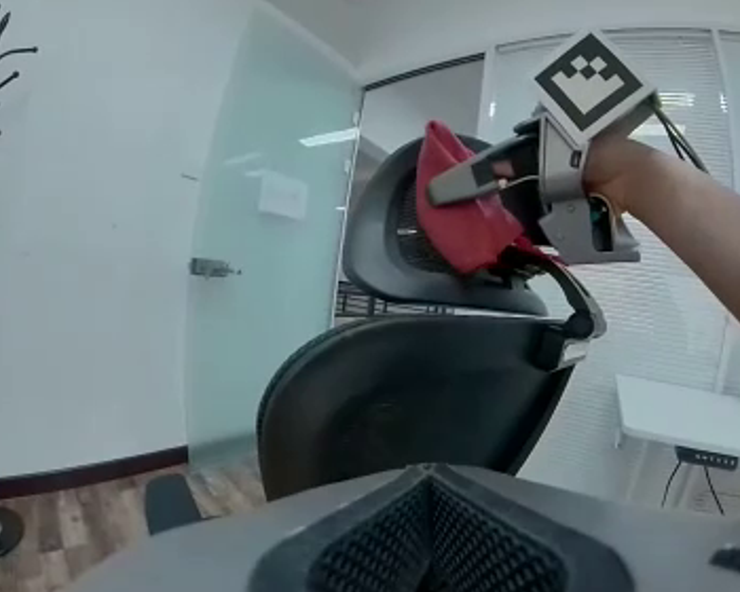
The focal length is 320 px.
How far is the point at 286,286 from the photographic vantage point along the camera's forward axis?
5.885 feet

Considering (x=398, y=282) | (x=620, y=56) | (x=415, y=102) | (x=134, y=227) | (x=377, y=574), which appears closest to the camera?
(x=377, y=574)

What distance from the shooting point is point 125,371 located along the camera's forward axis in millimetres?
1239

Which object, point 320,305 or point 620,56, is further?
point 320,305

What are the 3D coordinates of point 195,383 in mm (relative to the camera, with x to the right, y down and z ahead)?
(-855, 419, 1464)

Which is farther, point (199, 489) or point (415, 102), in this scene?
point (415, 102)

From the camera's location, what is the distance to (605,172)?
17.4cm

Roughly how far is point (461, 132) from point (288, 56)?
1.09 metres

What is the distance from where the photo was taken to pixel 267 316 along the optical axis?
1726 millimetres

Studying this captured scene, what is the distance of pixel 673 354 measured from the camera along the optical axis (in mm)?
874

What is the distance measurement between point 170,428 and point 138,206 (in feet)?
3.35

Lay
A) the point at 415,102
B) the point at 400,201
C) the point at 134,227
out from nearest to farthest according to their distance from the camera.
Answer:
1. the point at 400,201
2. the point at 134,227
3. the point at 415,102

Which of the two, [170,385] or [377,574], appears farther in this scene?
[170,385]

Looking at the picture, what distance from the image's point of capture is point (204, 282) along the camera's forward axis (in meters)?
1.46

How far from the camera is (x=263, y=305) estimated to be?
1.70 m

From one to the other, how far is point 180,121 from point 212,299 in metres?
0.83

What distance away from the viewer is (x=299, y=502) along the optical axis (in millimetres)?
87

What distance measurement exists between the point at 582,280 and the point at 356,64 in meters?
2.02

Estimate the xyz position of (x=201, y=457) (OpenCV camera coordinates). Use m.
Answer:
(-0.885, 0.820, 1.483)

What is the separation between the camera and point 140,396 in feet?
4.23

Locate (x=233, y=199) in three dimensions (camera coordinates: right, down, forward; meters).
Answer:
(-0.675, -0.468, 1.510)

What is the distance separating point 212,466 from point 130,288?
98.1 cm

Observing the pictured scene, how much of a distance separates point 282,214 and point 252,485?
1398mm
